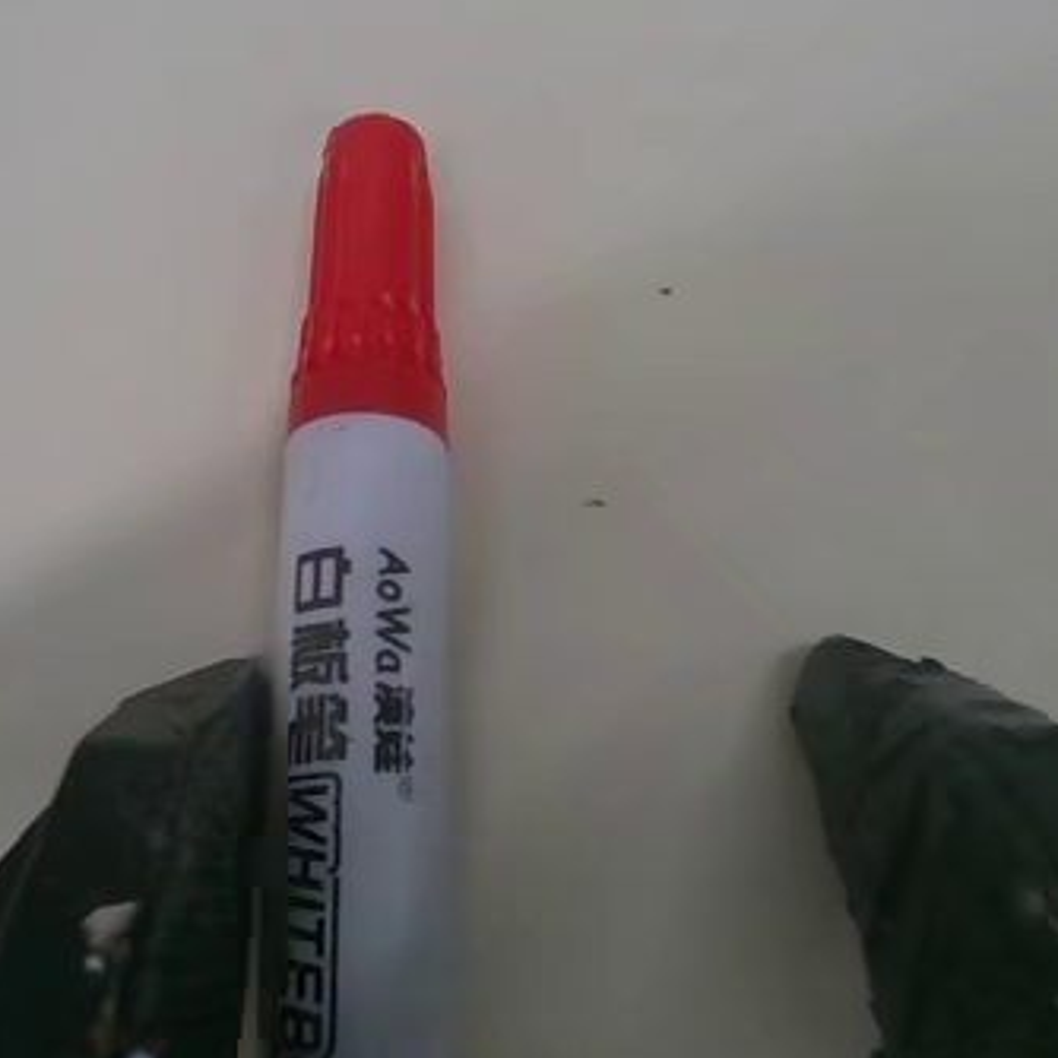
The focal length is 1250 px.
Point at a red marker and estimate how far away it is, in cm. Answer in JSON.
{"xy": [353, 771], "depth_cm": 9.5}
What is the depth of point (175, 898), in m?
0.07
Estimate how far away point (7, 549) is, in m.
0.12
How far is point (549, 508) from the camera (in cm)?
11.5
